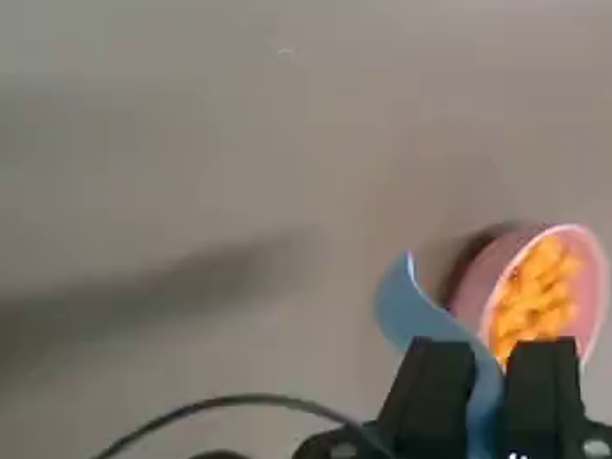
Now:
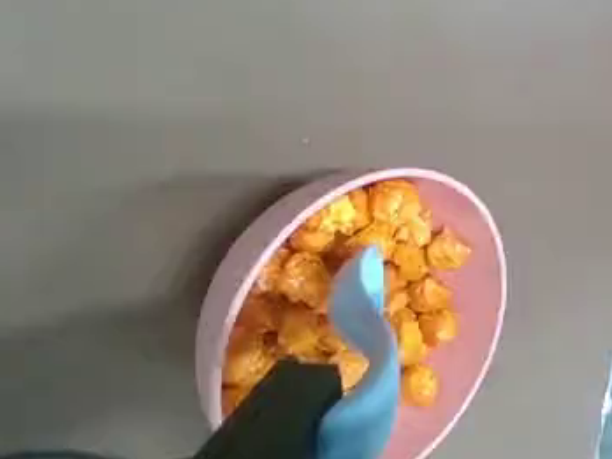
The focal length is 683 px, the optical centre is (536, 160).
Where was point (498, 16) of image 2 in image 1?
[580, 105]
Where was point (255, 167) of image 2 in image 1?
[465, 229]
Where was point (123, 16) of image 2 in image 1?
[411, 163]
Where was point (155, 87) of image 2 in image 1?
[423, 196]
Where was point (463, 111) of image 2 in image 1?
[563, 170]
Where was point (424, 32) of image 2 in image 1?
[541, 128]
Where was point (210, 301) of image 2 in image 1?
[463, 309]
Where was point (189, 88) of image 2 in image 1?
[436, 193]
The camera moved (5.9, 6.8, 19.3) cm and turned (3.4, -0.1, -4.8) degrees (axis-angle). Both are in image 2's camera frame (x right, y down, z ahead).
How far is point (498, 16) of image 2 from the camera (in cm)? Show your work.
In image 1: (580, 105)
Lens distortion: small
Without the rotation = (580, 105) rotated by (-3.4, 0.1, 4.8) degrees = (584, 150)
Disparity in y = 150 − 16 = 134 px
Pixels from centre = 150 − 160 = -10 px
Depth = (focal length × move down − pixels from centre × move ahead) ÷ disparity = (683 × 6.8 − (-10) × 19.3) ÷ 134 = (4644.4 − (-193)) ÷ 134 = 4837.4 ÷ 134 = 36.1 cm
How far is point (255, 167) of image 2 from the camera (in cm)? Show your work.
In image 1: (465, 229)
Lens distortion: small
Without the rotation = (465, 229) rotated by (-3.4, 0.1, 4.8) degrees = (458, 264)
Disparity in x = 458 − 255 = 203 px
Pixels from centre = 458 − 536 = -78 px
Depth = (focal length × move right − pixels from centre × move ahead) ÷ disparity = (683 × 5.9 − (-78) × 19.3) ÷ 203 = (4029.7 − (-1505.4)) ÷ 203 = 5535.1 ÷ 203 = 27.3 cm
